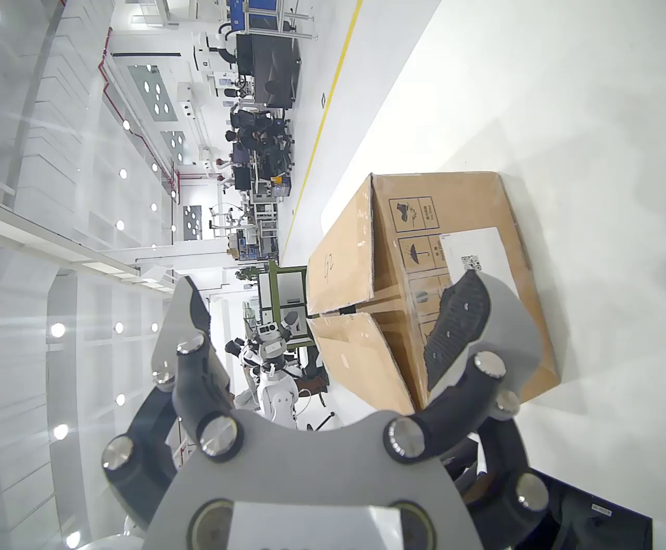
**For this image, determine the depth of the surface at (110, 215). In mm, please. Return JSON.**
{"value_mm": 4860}

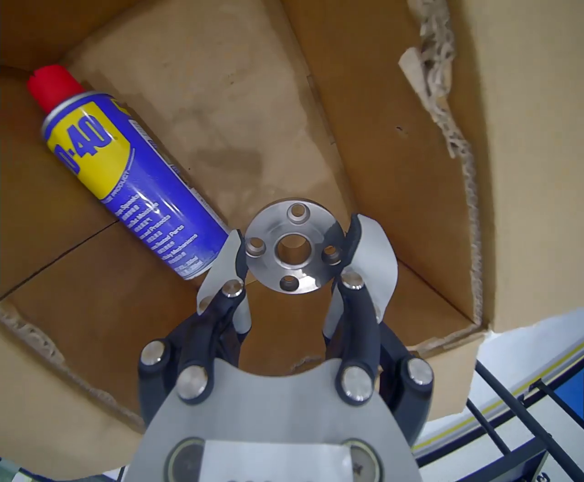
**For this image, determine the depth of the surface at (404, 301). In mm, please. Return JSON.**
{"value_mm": 162}

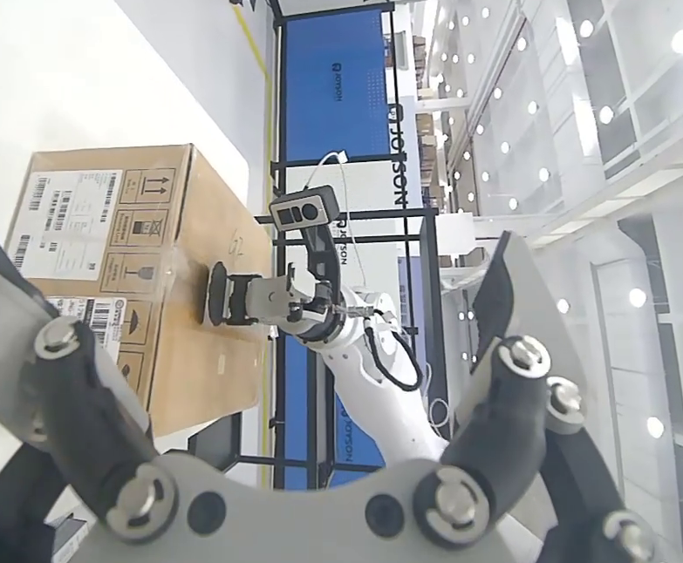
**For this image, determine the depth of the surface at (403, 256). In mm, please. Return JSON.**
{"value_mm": 3490}

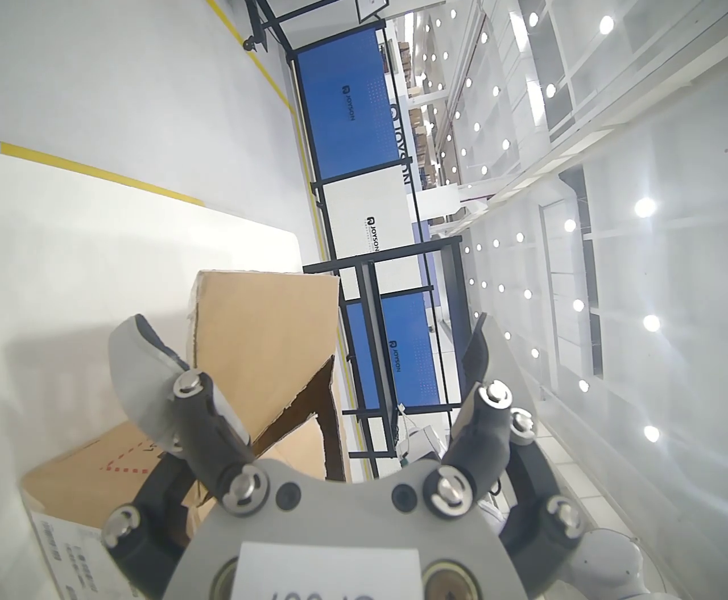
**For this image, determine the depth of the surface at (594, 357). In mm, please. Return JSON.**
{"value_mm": 4317}

